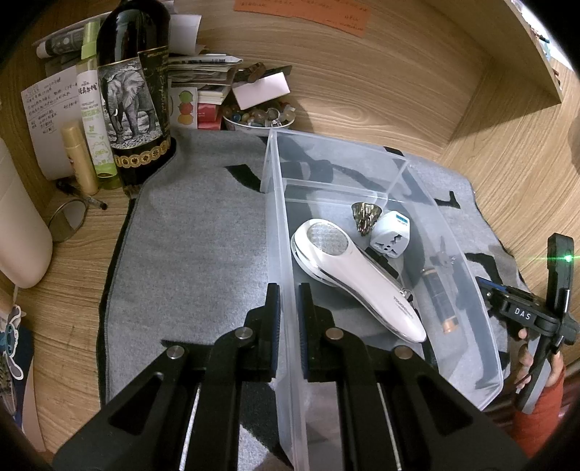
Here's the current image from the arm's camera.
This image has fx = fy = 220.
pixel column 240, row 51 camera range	25.1 centimeters
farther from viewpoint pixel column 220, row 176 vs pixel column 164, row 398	Pixel column 220, row 176
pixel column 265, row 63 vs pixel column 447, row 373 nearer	Pixel column 447, row 373
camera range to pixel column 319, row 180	24.0 centimeters
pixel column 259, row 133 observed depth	26.9 centimeters
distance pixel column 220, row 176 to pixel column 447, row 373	32.9 centimeters
